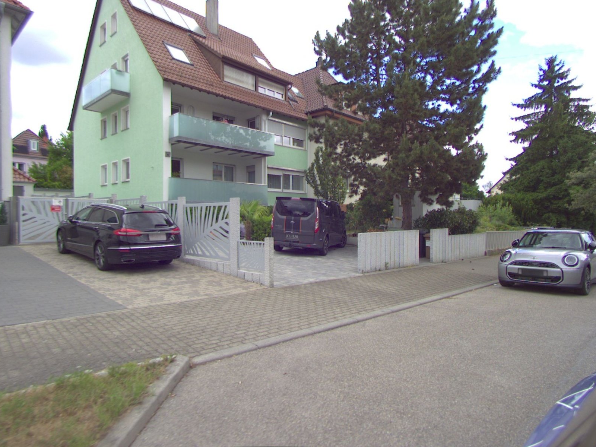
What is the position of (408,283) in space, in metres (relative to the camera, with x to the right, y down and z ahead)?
(2.58, 1.36, 8.90)

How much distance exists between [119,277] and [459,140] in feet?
36.2

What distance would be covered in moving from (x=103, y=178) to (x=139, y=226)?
15.7 m

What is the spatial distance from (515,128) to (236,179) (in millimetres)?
29083

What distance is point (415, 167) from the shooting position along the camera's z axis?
1410 centimetres

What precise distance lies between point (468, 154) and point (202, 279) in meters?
9.37

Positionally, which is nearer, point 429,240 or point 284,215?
point 284,215

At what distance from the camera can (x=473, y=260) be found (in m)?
14.4

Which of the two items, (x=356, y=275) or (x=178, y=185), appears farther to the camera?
(x=178, y=185)

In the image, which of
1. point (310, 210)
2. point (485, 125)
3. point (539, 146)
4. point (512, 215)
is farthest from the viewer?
point (539, 146)

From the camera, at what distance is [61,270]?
25.9ft

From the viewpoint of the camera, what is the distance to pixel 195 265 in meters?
9.46

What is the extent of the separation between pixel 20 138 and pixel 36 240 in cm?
4204

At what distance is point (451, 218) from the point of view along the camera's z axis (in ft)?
48.9

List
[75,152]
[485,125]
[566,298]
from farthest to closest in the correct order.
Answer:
[75,152], [485,125], [566,298]

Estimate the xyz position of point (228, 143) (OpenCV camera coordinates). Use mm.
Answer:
(-3432, -3797, 17985)

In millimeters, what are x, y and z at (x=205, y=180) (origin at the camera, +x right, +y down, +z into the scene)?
(-4517, -1999, 17733)

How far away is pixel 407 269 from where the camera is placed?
11.1 m

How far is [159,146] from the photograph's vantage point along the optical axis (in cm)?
1652

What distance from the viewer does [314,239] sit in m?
12.7

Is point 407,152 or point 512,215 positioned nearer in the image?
point 407,152

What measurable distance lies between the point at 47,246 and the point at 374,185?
11627mm

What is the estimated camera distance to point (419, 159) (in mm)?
12916
